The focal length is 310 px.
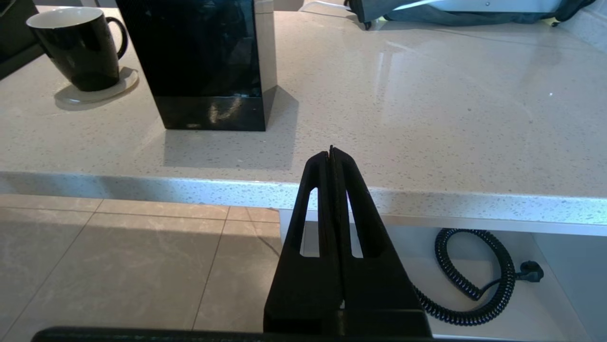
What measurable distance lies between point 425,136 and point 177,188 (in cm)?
29.4

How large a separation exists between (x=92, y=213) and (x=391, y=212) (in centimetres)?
147.0

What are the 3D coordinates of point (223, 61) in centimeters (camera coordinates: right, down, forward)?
(-8.4, -11.6, 31.6)

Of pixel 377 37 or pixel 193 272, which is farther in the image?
pixel 193 272

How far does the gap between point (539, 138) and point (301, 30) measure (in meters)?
0.467

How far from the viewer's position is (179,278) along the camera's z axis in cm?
116.3

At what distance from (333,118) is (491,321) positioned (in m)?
0.537

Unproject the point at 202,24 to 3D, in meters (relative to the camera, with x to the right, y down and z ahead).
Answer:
(-0.098, -0.143, 0.291)

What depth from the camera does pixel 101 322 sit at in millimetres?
1055

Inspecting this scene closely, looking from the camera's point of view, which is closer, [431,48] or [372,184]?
[372,184]

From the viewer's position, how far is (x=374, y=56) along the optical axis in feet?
1.764

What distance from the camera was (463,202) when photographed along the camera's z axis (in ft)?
1.025

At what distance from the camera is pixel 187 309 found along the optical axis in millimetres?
1088

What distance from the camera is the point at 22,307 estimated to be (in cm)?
109.8

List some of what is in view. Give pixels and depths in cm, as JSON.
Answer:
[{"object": "black cup", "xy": [78, 44], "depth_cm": 40.3}]

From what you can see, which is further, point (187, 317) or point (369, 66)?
point (187, 317)

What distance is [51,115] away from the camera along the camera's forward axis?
1.321ft

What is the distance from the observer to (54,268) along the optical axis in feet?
3.901
